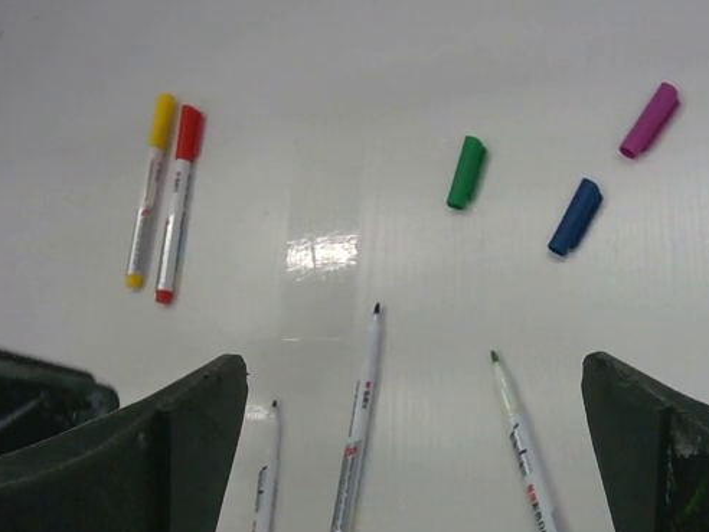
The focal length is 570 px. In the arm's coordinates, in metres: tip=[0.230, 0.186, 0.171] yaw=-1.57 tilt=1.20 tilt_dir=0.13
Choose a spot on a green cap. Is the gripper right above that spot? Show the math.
Green cap: at (473, 153)
Going straight down, the gripper lands at: (509, 415)
Gap right in the picture ≈ -0.011 m
Gap up in the picture ≈ 0.147 m
Picture right, in the arm's axes = (cos(yaw), sin(yaw)) = (cos(-1.57), sin(-1.57)) = (0.001, -1.000)
Picture up, in the arm's axes = (-sin(yaw), cos(yaw)) = (1.000, 0.001)
Move = gap right · picture right + gap up · picture up = -0.011 · (0.001, -1.000) + 0.147 · (1.000, 0.001) = (0.147, 0.011) m
Target = tip + move = (0.230, 0.186) + (0.147, 0.011) = (0.377, 0.197) m
Distance to move = √(0.147² + 0.011²) = 0.147 m
Lined up (within 0.02 m)? 0.147 ≥ 0.02, so no
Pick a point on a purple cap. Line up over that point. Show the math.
Purple cap: at (665, 100)
Going straight down, the gripper lands at: (509, 415)
Gap right in the picture ≈ 0.092 m
Gap up in the picture ≈ 0.160 m
Picture right, in the arm's axes = (cos(yaw), sin(yaw)) = (cos(-1.57), sin(-1.57)) = (0.001, -1.000)
Picture up, in the arm's axes = (-sin(yaw), cos(yaw)) = (1.000, 0.001)
Move = gap right · picture right + gap up · picture up = 0.092 · (0.001, -1.000) + 0.160 · (1.000, 0.001) = (0.160, -0.092) m
Target = tip + move = (0.230, 0.186) + (0.160, -0.092) = (0.390, 0.094) m
Distance to move = √(0.160² + (-0.092)²) = 0.185 m
Lined up before moving (within 0.02 m)? 0.185 ≥ 0.02, so no
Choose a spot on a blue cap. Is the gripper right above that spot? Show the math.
Blue cap: at (585, 204)
Going straight down, the gripper lands at: (509, 415)
Gap right in the picture ≈ 0.047 m
Gap up in the picture ≈ 0.108 m
Picture right, in the arm's axes = (cos(yaw), sin(yaw)) = (cos(-1.57), sin(-1.57)) = (0.001, -1.000)
Picture up, in the arm's axes = (-sin(yaw), cos(yaw)) = (1.000, 0.001)
Move = gap right · picture right + gap up · picture up = 0.047 · (0.001, -1.000) + 0.108 · (1.000, 0.001) = (0.108, -0.047) m
Target = tip + move = (0.230, 0.186) + (0.108, -0.047) = (0.338, 0.139) m
Distance to move = √(0.108² + (-0.047)²) = 0.118 m
Lined up (within 0.02 m)? 0.118 ≥ 0.02, so no
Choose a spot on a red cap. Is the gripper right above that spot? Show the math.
Red cap: at (192, 118)
Going straight down, the gripper lands at: (509, 415)
Gap right in the picture ≈ -0.208 m
Gap up in the picture ≈ 0.210 m
Picture right, in the arm's axes = (cos(yaw), sin(yaw)) = (cos(-1.57), sin(-1.57)) = (0.001, -1.000)
Picture up, in the arm's axes = (-sin(yaw), cos(yaw)) = (1.000, 0.001)
Move = gap right · picture right + gap up · picture up = -0.208 · (0.001, -1.000) + 0.210 · (1.000, 0.001) = (0.210, 0.208) m
Target = tip + move = (0.230, 0.186) + (0.210, 0.208) = (0.440, 0.394) m
Distance to move = √(0.210² + 0.208²) = 0.296 m
Lined up (within 0.02 m)? 0.296 ≥ 0.02, so no
